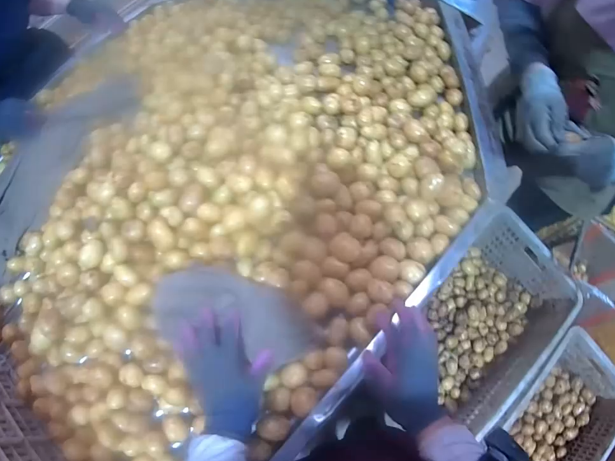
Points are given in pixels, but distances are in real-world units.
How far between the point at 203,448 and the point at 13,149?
794mm

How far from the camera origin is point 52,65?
2.419 feet

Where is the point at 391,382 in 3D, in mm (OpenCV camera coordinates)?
(108, 189, 458)

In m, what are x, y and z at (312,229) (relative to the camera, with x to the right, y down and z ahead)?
(0.008, -0.001, 0.610)

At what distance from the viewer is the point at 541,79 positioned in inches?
18.66

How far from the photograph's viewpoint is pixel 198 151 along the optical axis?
0.67 m

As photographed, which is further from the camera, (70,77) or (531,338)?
(531,338)

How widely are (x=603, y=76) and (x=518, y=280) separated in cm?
68.0

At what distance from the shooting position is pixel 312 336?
1.869 ft

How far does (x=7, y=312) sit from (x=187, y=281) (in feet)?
1.48

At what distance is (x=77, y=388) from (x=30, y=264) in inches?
9.55

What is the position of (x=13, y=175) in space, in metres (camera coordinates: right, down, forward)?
(-0.654, -0.138, 0.689)

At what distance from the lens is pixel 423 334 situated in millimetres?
487

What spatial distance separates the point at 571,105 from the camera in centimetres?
50.5

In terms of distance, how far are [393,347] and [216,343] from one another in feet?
0.76

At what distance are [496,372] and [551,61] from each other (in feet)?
2.48

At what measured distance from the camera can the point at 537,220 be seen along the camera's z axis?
3.011 ft

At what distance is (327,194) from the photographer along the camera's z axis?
634 millimetres

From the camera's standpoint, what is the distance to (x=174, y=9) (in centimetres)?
83.6
